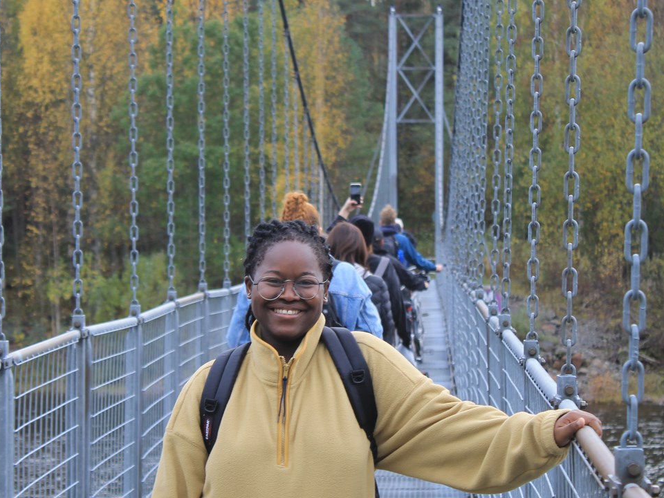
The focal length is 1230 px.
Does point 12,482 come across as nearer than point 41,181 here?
Yes

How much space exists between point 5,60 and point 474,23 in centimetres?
2569

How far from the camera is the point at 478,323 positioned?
4254mm

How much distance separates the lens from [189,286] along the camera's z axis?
2999 cm

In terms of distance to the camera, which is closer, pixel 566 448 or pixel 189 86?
pixel 566 448

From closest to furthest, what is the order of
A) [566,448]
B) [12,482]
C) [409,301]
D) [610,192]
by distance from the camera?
[566,448], [12,482], [409,301], [610,192]

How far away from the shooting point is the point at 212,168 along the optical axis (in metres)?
28.7

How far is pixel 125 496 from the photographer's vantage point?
3.93 m

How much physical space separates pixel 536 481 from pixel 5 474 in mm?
1151

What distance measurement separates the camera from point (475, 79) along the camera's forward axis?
532 centimetres

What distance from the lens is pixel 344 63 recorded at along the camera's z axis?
123 ft

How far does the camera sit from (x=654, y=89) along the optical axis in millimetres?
22807

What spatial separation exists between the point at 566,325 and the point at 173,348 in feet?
9.25

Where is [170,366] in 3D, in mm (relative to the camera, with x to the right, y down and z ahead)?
(-625, 456, 4736)

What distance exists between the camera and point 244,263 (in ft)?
6.77

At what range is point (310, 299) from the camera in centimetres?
192

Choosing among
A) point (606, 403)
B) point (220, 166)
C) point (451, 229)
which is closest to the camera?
point (451, 229)

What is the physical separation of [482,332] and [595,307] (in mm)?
18737

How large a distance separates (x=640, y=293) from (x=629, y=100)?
0.25 metres

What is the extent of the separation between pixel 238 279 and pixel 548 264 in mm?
8826

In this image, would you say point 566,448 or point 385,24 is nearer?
point 566,448

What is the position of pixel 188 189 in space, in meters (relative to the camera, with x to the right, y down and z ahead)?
(-3.50, -1.46, 29.88)

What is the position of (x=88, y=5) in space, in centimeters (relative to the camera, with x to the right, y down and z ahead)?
(-564, -566, 2836)
